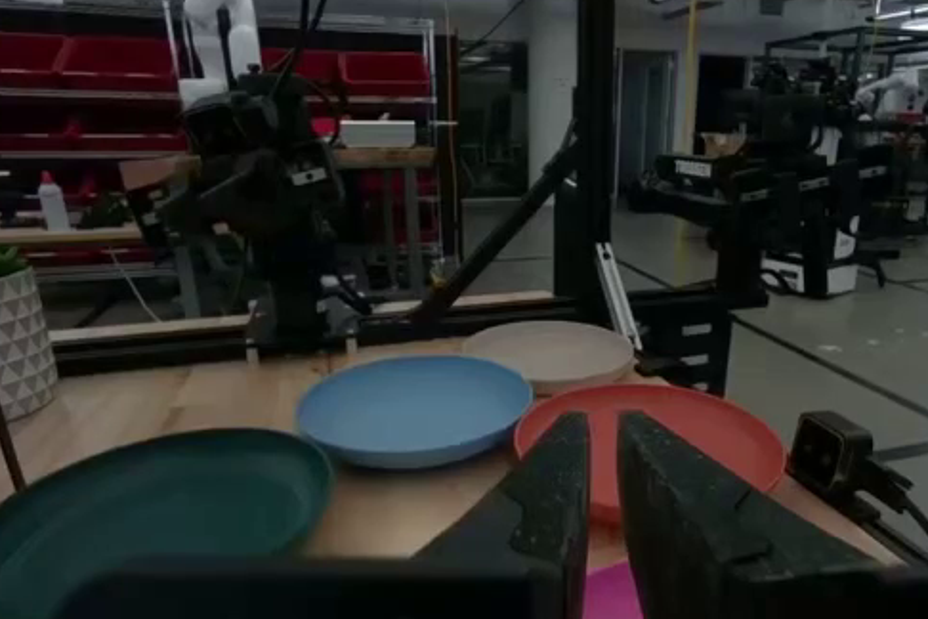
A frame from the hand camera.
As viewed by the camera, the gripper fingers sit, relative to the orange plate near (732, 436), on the left.
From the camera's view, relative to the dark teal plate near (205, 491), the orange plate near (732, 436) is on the right.
